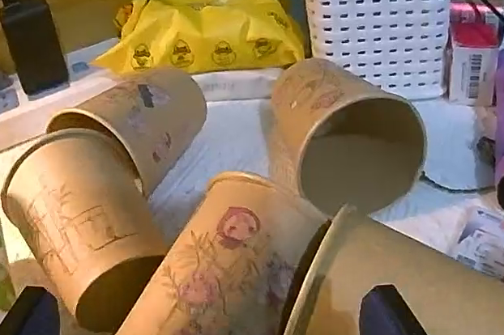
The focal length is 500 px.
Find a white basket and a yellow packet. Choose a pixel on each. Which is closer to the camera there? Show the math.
White basket: pixel (375, 2), depth ≈ 29.5 cm
Yellow packet: pixel (190, 31), depth ≈ 33.6 cm
Compare the depths: 29.5 < 33.6
Answer: white basket
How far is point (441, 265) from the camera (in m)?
0.17
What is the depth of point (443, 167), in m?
0.28
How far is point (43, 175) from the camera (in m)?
0.24
